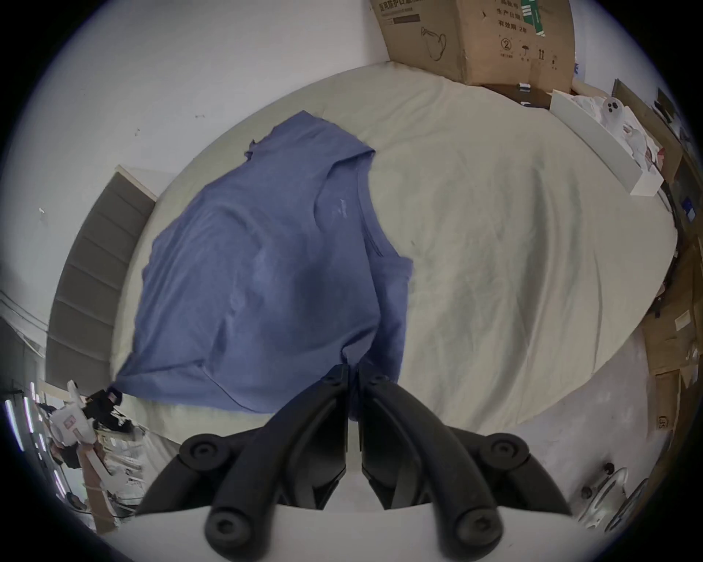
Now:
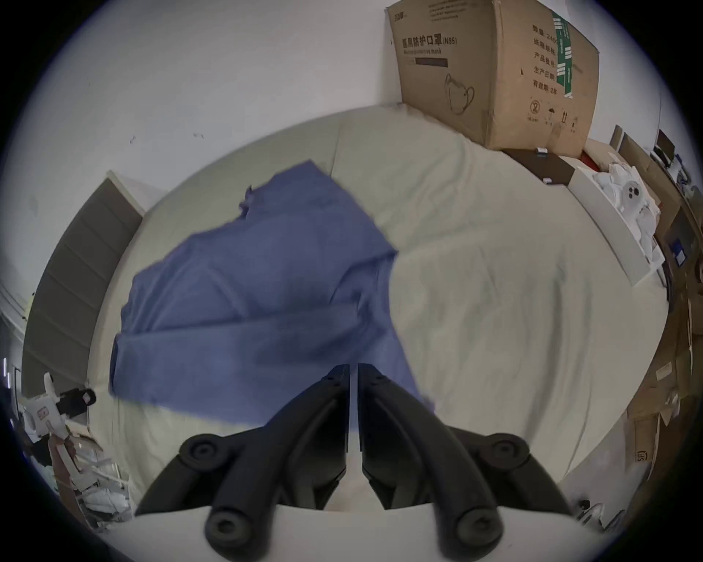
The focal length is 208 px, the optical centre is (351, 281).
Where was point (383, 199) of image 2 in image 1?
[364, 123]
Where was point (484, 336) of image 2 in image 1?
[458, 199]
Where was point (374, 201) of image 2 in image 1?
[357, 126]
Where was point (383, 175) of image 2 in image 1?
[366, 109]
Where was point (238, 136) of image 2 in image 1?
[238, 110]
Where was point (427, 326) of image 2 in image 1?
[401, 194]
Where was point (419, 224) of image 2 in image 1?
[394, 133]
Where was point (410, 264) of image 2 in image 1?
[385, 157]
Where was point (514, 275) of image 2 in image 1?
[486, 159]
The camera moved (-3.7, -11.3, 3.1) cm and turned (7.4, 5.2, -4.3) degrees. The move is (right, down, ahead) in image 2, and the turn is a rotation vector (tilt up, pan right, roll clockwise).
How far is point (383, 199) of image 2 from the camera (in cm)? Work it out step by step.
Same point in image 1: (364, 123)
Lens distortion: too large to triangulate
Depth by eye ≈ 31.5 cm
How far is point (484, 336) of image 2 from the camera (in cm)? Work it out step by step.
Same point in image 1: (458, 199)
Lens distortion: too large to triangulate
Depth by eye ≈ 18.6 cm
